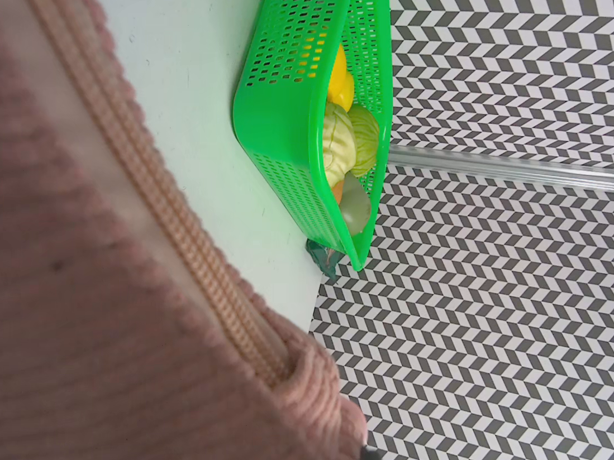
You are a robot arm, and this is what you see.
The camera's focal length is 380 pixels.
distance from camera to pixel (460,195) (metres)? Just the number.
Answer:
0.831
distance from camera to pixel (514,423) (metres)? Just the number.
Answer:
0.676
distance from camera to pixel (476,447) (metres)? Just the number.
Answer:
0.678
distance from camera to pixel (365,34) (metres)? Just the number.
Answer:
0.445
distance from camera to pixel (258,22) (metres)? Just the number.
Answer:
0.358
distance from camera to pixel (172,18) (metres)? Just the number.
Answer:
0.266
